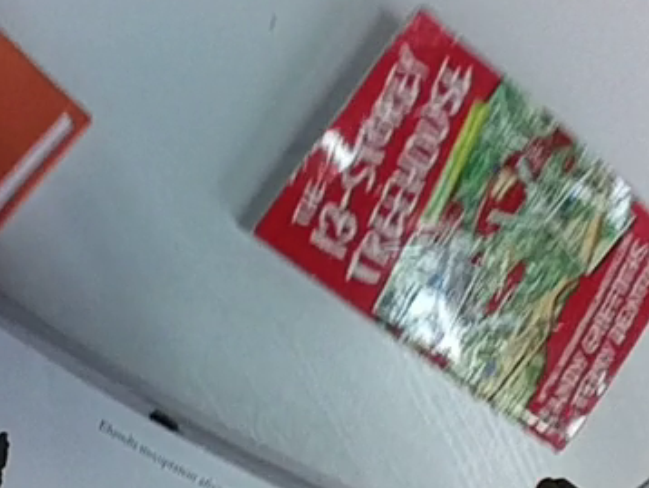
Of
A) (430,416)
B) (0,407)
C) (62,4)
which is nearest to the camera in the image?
(0,407)

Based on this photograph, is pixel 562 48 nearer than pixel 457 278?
No

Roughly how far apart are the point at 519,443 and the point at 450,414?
46mm

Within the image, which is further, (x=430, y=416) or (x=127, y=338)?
(x=430, y=416)

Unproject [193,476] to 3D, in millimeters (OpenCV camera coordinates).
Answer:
(-53, 97, 242)

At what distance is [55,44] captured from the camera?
0.864 ft

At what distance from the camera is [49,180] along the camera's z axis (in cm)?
26.6

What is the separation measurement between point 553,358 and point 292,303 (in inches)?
5.25

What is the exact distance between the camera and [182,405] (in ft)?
0.916

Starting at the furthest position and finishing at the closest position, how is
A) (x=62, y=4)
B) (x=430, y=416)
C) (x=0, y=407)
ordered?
(x=430, y=416) → (x=62, y=4) → (x=0, y=407)

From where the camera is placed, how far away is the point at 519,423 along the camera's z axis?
0.961ft

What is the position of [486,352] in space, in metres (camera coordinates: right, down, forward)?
(0.078, 0.052, 0.288)

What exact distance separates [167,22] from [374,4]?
0.101m

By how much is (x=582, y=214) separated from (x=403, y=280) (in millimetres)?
99

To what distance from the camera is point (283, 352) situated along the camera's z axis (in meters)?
0.287

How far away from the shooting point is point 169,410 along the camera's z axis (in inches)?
10.99

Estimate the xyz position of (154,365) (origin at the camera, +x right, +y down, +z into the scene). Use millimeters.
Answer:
(-78, 57, 277)

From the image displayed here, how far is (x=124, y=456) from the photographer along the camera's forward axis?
0.236 meters

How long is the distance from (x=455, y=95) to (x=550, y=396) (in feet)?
0.512

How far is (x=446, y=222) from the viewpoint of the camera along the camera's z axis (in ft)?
0.920

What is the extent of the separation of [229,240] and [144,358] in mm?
68

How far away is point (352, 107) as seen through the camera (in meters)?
0.269

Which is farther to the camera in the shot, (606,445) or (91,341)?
(606,445)
